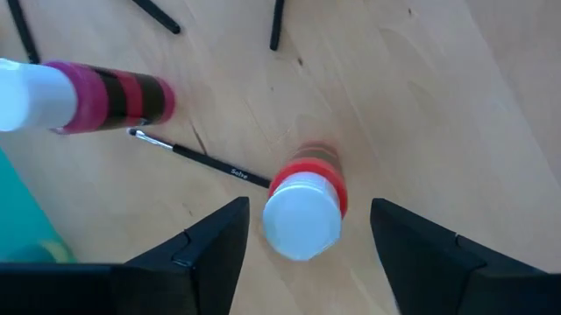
- What's the vertical misalignment between the gripper heading and the white cap near <38, 93>, seen in the wrist cam?
- Estimate: 0.043 m up.
- Range to the white cap near <38, 93>?
- Somewhere near 0.107 m.
